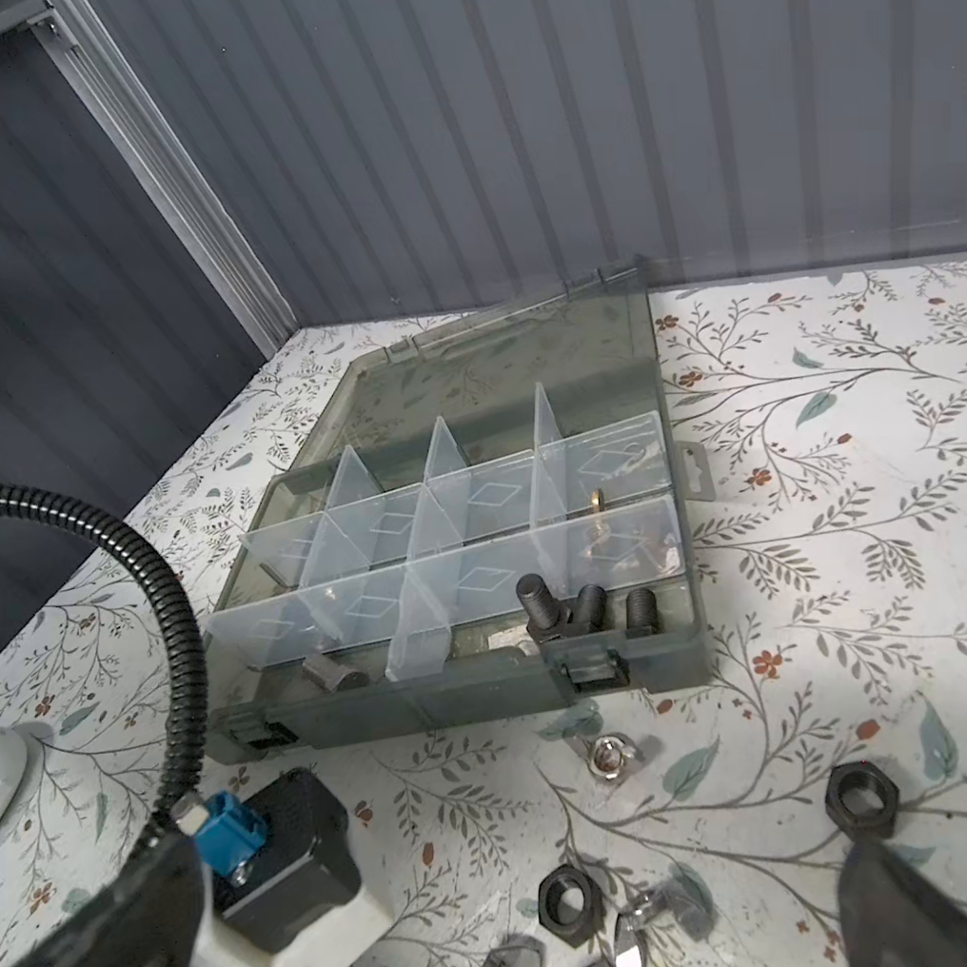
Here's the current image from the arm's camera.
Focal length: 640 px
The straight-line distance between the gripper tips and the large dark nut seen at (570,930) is 18.3cm.
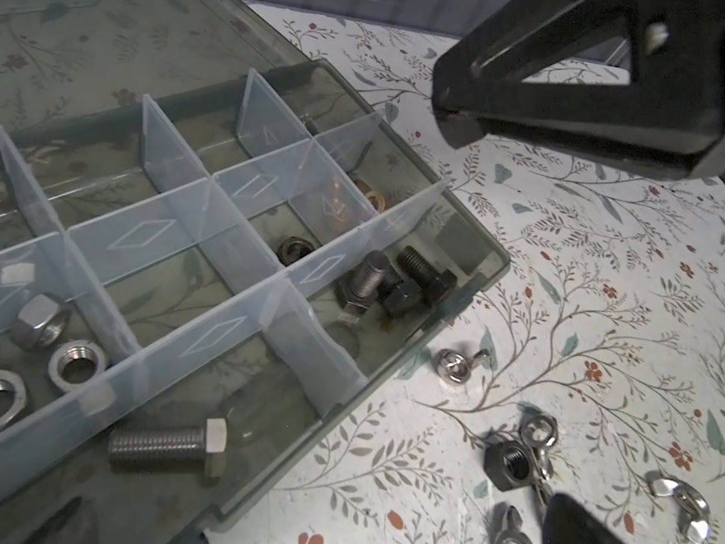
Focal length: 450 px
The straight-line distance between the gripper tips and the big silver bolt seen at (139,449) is 12.5cm.
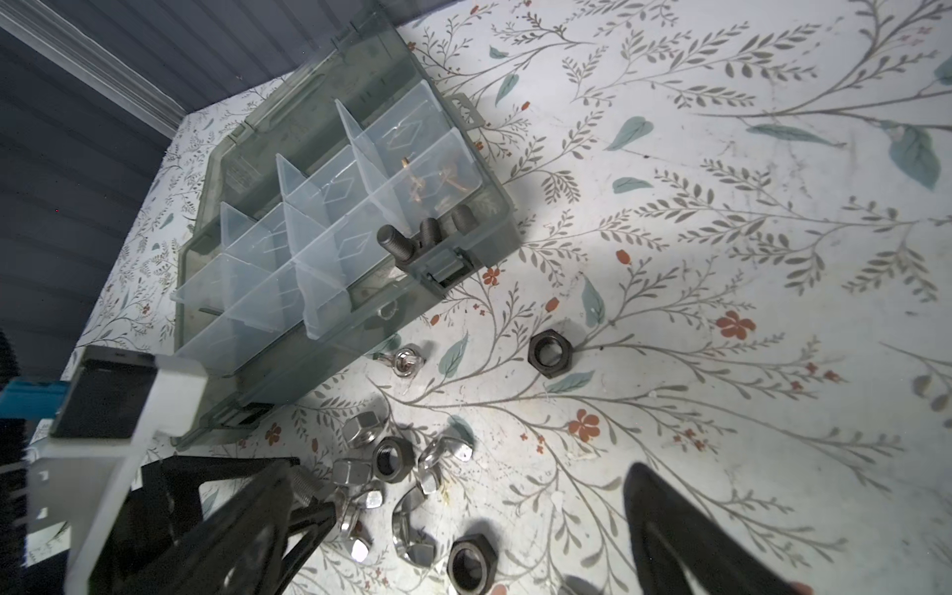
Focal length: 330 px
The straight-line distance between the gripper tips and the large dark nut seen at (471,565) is 12.7cm.
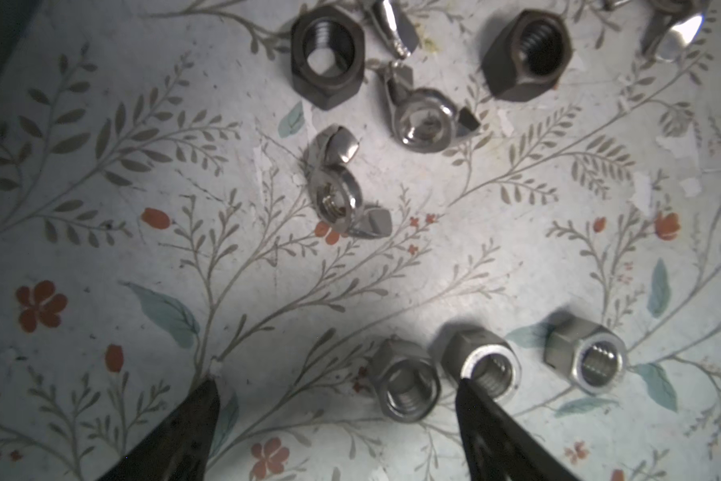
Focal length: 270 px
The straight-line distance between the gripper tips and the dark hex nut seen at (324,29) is 11.3cm.
